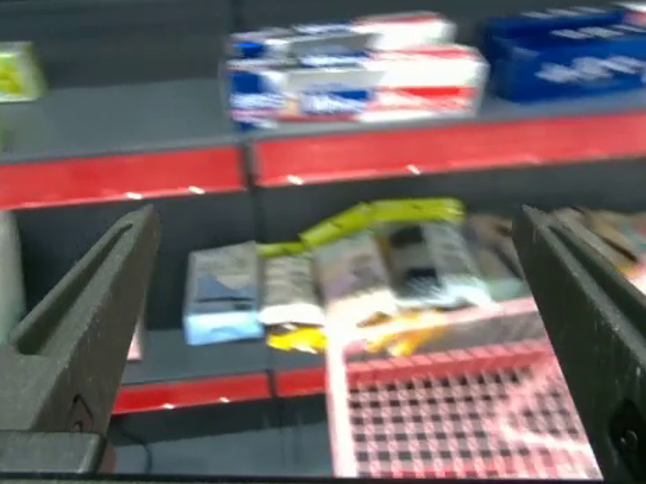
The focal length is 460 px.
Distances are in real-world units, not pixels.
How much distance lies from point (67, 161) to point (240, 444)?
0.880 metres

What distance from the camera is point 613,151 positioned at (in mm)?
472

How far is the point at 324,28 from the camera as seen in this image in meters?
0.469

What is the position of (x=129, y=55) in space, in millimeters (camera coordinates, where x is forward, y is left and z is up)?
(572, 248, 239)

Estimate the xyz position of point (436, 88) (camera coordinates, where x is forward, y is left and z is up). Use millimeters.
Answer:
(421, -101, 139)

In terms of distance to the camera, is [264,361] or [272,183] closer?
[272,183]

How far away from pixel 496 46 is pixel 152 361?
64.4 centimetres

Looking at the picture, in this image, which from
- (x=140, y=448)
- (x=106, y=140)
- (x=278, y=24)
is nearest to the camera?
(x=106, y=140)

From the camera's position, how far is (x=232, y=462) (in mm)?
1053

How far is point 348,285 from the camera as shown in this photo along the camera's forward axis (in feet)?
2.540

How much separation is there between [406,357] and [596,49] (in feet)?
1.578

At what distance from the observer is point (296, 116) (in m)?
0.422

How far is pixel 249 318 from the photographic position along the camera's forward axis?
29.38 inches

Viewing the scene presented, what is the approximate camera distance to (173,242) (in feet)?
2.899

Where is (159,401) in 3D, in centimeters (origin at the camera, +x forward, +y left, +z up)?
(71.3, 25.7, -25.0)

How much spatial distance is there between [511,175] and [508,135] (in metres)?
0.497

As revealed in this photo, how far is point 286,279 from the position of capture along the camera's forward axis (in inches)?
31.89

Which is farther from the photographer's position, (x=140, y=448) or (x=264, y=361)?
(x=140, y=448)

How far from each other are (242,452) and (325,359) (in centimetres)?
48.3

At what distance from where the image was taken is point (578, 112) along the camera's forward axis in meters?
0.455

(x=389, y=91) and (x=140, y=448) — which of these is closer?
(x=389, y=91)

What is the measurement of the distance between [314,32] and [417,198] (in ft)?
1.632

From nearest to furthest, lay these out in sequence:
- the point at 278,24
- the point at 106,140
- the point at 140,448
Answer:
1. the point at 106,140
2. the point at 278,24
3. the point at 140,448
